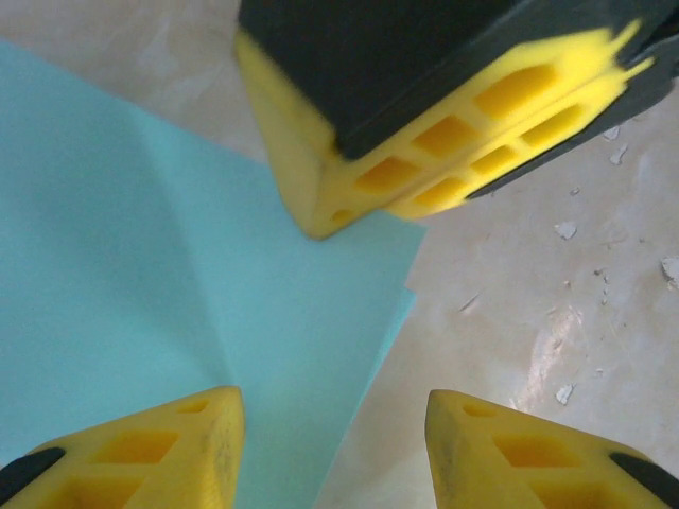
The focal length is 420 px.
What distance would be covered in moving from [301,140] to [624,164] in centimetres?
14.9

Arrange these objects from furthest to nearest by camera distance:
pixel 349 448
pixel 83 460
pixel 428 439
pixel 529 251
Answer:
pixel 529 251 → pixel 349 448 → pixel 428 439 → pixel 83 460

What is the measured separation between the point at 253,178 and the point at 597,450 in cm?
11.9

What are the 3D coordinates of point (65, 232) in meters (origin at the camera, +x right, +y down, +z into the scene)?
(-0.086, -0.008, 0.133)

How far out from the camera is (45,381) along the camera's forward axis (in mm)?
121

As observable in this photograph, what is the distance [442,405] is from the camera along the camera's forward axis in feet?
0.270

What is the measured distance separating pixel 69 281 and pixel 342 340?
0.087m

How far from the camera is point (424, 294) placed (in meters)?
0.136

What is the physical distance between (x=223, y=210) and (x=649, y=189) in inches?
6.11

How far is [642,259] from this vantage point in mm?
145

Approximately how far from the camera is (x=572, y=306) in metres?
0.139

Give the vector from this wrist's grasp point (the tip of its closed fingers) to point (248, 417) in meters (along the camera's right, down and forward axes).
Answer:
(-0.025, 0.013, 0.028)

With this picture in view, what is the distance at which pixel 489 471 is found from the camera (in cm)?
6.0

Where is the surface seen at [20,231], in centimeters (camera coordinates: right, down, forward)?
(-10.0, -0.8, 13.2)

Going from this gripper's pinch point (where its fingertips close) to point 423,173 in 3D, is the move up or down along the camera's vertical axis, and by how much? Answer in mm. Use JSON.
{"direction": "up", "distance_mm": 49}

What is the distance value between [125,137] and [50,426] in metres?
0.094

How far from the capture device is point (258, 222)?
0.139 metres

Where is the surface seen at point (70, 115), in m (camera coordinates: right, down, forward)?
(-0.092, -0.050, 0.144)

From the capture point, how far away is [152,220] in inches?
5.36

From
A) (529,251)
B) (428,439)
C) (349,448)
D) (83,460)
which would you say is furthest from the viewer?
(529,251)

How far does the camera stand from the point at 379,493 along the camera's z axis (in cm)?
11.9

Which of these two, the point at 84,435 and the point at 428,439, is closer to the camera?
the point at 84,435

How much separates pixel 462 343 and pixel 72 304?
4.80 inches

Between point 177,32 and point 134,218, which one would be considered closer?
point 134,218

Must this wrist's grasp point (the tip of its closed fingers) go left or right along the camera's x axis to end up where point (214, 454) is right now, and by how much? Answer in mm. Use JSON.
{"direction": "left", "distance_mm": 22}

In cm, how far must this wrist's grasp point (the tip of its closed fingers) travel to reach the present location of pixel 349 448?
3.6
